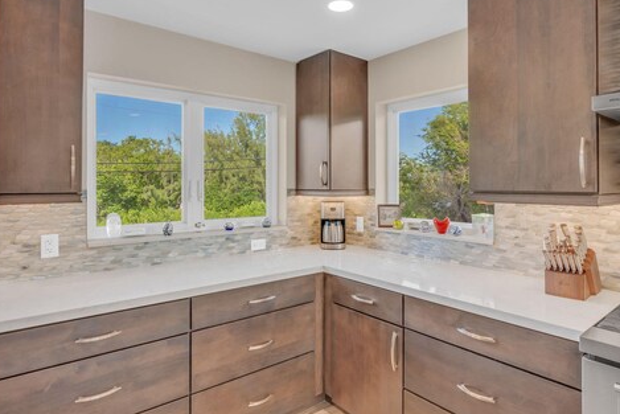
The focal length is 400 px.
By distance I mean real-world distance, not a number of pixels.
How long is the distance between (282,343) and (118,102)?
170cm

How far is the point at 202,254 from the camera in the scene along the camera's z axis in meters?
2.63

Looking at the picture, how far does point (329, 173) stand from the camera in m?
2.84

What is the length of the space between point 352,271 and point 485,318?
785mm

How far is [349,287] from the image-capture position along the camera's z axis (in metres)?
2.28

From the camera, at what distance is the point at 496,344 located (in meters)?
1.61

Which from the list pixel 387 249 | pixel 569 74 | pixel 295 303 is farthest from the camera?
pixel 387 249

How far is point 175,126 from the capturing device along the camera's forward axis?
262cm

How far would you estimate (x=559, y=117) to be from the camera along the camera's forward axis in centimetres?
161

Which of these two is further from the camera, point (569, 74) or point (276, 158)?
point (276, 158)

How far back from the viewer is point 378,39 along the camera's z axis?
2.51 m

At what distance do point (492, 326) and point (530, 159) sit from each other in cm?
73

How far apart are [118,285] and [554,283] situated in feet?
6.59

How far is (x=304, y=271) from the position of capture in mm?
2341

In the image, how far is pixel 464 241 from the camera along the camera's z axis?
92.9 inches

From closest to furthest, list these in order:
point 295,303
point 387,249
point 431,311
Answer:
point 431,311, point 295,303, point 387,249

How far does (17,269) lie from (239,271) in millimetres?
1061

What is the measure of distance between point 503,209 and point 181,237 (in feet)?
6.23

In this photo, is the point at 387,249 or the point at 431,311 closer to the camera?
the point at 431,311

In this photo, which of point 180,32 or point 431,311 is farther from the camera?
point 180,32

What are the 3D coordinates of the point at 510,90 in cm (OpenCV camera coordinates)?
(92, -53, 176)

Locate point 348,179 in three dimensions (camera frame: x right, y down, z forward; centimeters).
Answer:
(28, -21, 289)

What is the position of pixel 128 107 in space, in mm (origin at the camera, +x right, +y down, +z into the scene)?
(-1096, -607, 2434)
